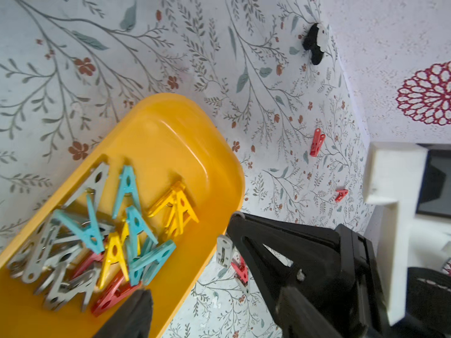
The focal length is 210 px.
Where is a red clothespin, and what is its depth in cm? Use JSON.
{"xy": [318, 137], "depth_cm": 45.9}
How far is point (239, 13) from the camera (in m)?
0.291
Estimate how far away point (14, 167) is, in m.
0.179
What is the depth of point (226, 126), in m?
0.310
